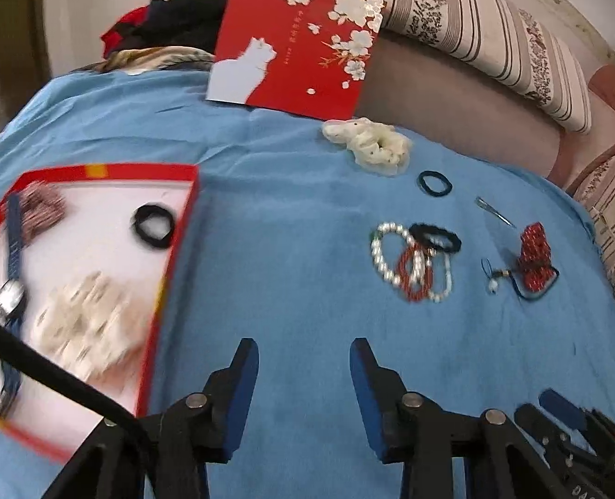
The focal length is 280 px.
Is point column 184, row 344 less than 91 millimetres from the camera? (Y/N)
N
Measure point column 207, row 237 to point column 86, row 418, straight line. Measure in millimeters.
182 millimetres
Order point column 272, row 451 and point column 114, row 208 by distance to the camera: which is closest?
point column 272, row 451
Ranking point column 107, row 125 and point column 86, row 418 by distance from the camera, which comes out farther?
point column 107, row 125
What distance separates point column 207, row 237 from the camera? Measure in millimeters.
241 millimetres
